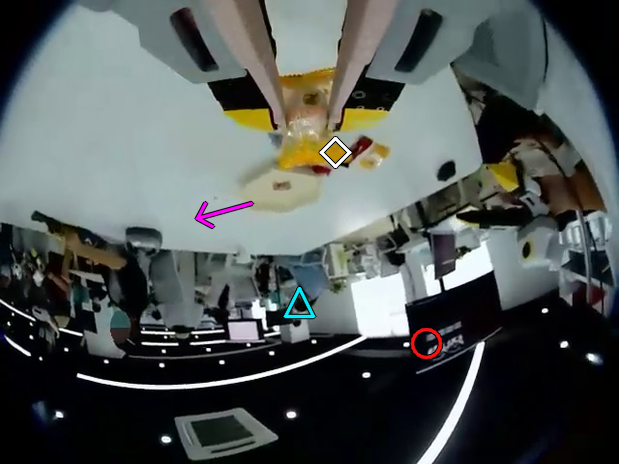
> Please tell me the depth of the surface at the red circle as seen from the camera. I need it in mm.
Roughly 685 mm.
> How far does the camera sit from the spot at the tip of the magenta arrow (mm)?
Depth: 626 mm.
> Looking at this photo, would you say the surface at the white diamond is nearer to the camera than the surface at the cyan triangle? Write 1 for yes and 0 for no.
1
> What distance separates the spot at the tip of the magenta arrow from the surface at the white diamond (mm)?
roughly 628 mm
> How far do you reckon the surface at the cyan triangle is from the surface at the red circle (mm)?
2016 mm
